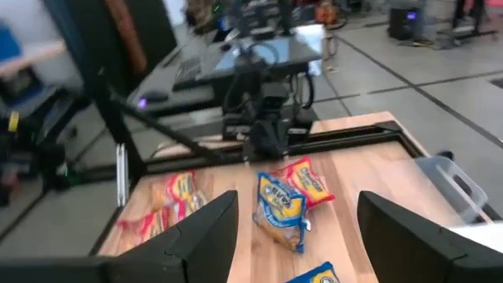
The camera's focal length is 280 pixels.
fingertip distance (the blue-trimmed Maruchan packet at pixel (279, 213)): 17 inches
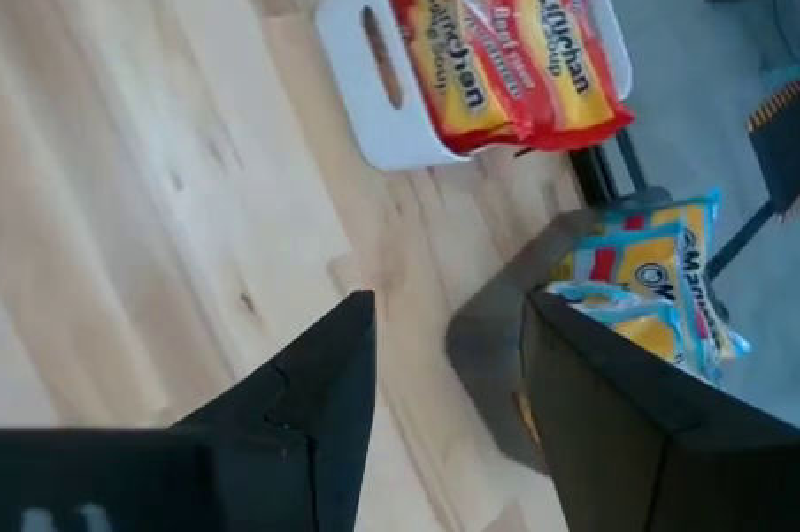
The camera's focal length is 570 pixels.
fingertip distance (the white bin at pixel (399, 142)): 9 inches
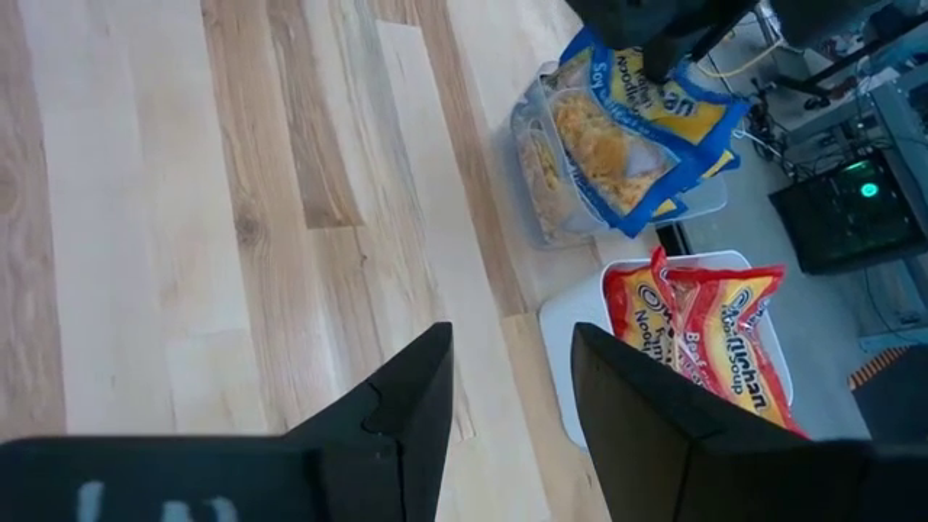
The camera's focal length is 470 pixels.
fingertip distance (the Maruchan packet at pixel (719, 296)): 12 inches
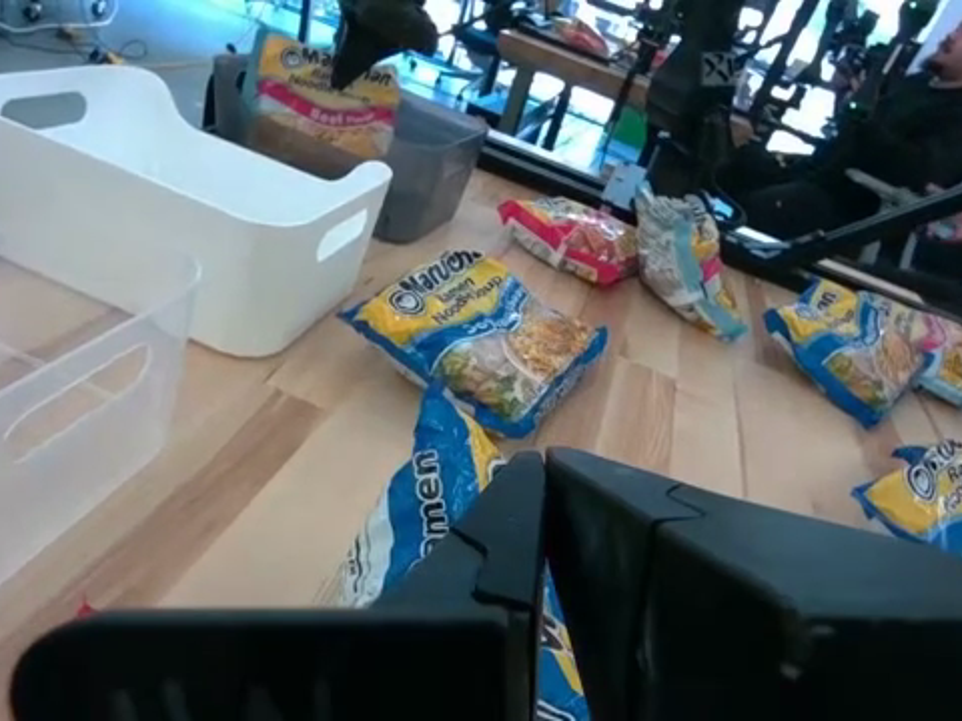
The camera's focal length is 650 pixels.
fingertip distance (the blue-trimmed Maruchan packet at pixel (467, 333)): 10 inches
